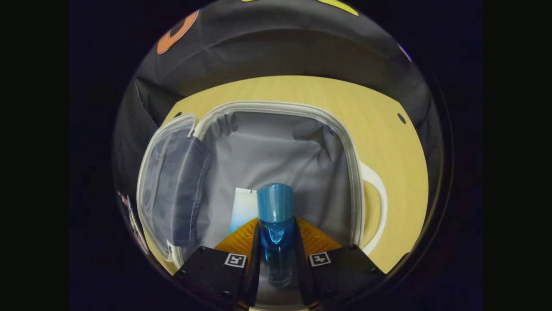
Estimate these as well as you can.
> Next: depth of point <219, 165> minus depth of point <321, 263>. Use centimetres.
17.5
> Next: depth of the blue bottle at pixel <275, 216> minus depth of point <305, 265>. Use centimetres.
5.0
> Next: depth of point <274, 86> minus depth of point <268, 157>. Use centimetres.
13.3
> Next: depth of point <239, 74> minus depth of point <283, 216>. Use centimetres.
31.3
> dist the blue bottle at pixel <275, 216> to point <274, 86>? Use centimetres.
42.1
> dist point <283, 216> to point <305, 265>? Use centimetres.
5.6
